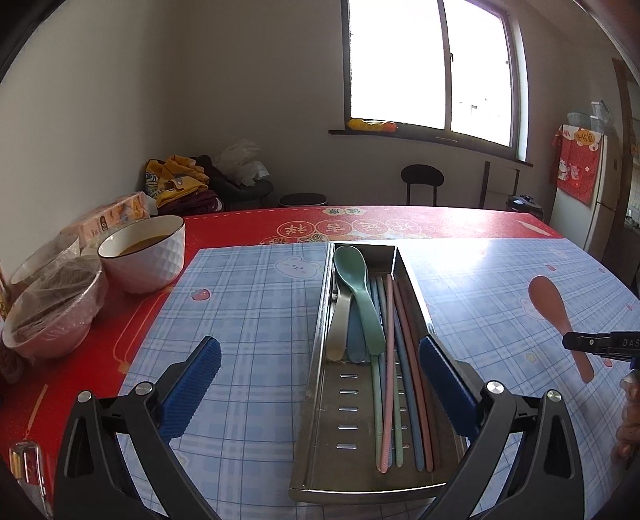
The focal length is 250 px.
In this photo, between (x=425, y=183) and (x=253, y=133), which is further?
(x=425, y=183)

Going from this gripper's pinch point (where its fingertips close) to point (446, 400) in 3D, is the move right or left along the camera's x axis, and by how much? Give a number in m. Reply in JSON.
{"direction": "right", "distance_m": 0.050}

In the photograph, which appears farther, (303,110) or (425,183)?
(425,183)

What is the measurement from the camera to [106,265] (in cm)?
23.2

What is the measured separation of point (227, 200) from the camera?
0.911m

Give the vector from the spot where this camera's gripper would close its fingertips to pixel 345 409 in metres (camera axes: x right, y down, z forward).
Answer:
(0.021, 0.072, 0.031)

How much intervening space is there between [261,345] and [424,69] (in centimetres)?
168.7

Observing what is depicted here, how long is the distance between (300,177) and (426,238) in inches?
36.78

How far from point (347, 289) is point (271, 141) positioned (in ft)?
3.643

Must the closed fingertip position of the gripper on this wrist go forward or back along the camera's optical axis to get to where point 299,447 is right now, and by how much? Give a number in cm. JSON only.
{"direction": "back", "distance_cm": 2.6}

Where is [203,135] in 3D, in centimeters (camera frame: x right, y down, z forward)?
(-59.6, -67.9, 104.5)

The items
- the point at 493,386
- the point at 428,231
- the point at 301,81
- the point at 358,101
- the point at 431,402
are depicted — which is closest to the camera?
the point at 493,386

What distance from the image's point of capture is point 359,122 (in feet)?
3.627

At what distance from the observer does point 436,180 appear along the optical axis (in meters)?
1.171

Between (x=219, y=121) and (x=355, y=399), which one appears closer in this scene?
(x=355, y=399)

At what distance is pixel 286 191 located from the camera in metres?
1.245

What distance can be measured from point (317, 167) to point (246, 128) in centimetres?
42.5

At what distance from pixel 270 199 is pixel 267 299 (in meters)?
1.064

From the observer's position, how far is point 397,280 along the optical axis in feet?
0.949

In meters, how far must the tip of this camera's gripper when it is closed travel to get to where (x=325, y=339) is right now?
0.075

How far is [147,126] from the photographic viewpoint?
68.7 cm

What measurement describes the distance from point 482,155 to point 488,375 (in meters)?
1.592

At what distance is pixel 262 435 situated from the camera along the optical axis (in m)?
0.142

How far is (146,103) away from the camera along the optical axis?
0.638 m

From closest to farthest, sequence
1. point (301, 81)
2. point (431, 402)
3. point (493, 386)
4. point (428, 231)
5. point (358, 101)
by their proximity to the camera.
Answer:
1. point (493, 386)
2. point (431, 402)
3. point (428, 231)
4. point (301, 81)
5. point (358, 101)

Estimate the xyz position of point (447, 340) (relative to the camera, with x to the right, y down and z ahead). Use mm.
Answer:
(130, 75, 215)

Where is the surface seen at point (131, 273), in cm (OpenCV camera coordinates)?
(-23.7, 0.9, 24.6)
